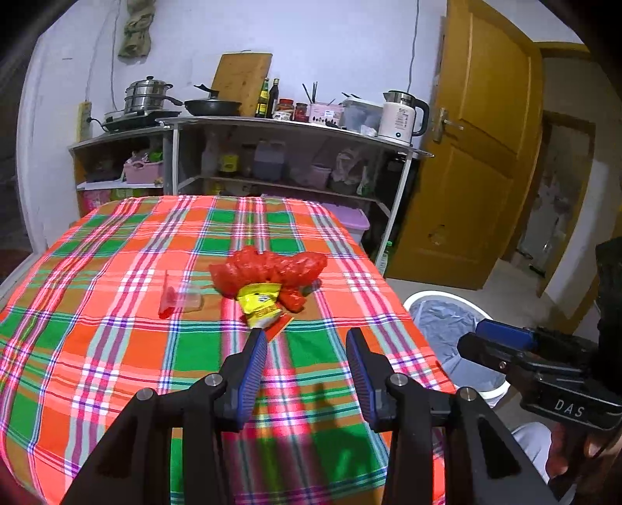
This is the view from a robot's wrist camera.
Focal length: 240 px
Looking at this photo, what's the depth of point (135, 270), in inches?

The distance from the camera to point (135, 270) is 10.0 in.

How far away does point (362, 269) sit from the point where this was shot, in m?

From the viewpoint of this photo, point (362, 269) is 0.352 m away.

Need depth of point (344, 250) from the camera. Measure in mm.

Point (344, 250) sits 396 mm from the camera.

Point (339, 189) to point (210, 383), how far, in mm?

Taking depth into account, point (339, 189) and point (210, 383) are 1252 mm apart.

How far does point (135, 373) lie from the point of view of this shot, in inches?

Point (135, 373) sits 6.0 in from the camera.

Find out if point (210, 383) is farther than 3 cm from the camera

Yes.

